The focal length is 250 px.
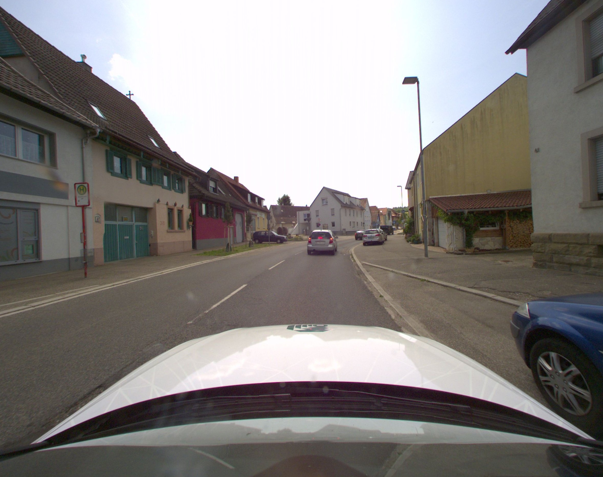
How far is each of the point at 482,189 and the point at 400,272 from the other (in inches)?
496

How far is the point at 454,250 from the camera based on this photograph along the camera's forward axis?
12.0 m

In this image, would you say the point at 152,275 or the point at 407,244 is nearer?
the point at 152,275

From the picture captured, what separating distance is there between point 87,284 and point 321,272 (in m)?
7.18

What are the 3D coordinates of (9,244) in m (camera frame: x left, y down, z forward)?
(9.51, 0.20, 8.25)

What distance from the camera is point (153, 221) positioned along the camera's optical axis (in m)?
15.4

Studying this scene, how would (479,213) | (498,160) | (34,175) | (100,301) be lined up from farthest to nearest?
(498,160), (479,213), (34,175), (100,301)

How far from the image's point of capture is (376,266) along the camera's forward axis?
33.7ft

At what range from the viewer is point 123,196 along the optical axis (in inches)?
515

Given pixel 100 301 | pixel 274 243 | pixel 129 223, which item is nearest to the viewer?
pixel 100 301

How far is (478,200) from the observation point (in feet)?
45.8

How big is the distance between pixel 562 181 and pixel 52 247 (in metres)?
16.9

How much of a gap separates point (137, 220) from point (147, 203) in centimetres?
112

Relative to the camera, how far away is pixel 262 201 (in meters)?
43.2

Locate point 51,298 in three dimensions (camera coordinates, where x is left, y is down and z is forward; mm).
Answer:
(5776, 1371, 5869)

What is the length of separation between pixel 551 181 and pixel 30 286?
50.1ft

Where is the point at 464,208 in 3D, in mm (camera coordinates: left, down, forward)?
(-7867, -1412, 11934)

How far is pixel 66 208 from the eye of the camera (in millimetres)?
10001

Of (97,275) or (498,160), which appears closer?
(97,275)

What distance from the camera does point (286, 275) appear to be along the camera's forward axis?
28.3ft

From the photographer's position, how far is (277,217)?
78196mm

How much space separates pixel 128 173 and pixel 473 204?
18.4 m

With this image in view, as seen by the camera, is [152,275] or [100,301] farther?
[152,275]
